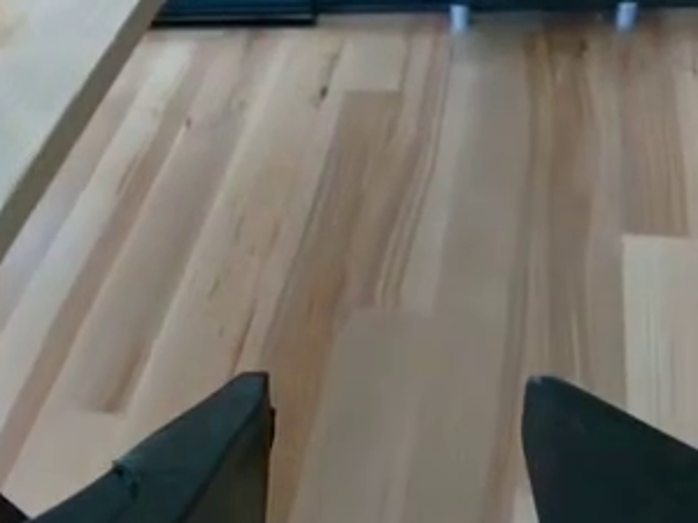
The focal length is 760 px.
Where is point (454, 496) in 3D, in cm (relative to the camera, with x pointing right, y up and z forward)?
(4.3, -9.5, 30.1)

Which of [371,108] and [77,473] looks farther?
[371,108]

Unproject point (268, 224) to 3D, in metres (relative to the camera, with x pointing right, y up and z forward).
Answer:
(-0.044, 0.020, 0.417)

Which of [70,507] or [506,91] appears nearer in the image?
[70,507]

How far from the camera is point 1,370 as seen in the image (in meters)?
0.38

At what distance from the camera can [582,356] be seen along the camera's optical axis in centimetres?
33.4

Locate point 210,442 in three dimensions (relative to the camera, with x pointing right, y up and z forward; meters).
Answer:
(-0.015, -0.019, 0.080)

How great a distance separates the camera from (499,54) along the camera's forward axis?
1.601ft

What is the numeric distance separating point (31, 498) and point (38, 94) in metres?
0.18

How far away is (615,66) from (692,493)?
43.9cm

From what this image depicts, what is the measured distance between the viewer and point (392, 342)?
1.162 ft

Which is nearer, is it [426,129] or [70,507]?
[70,507]

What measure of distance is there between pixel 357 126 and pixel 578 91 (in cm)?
13.4

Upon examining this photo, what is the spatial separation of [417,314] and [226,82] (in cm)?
23.9

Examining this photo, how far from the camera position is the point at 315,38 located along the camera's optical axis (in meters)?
0.53

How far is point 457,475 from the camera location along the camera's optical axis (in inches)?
12.08

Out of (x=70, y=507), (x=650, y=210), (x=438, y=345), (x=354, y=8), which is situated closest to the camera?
(x=70, y=507)

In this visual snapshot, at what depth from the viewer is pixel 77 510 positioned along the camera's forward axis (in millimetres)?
65

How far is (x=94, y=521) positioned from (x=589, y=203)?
0.36 metres

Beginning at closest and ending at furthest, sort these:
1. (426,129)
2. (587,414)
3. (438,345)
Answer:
1. (587,414)
2. (438,345)
3. (426,129)

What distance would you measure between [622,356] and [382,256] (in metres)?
0.13

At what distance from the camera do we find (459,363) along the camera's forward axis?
0.34m

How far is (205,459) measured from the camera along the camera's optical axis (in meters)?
0.08
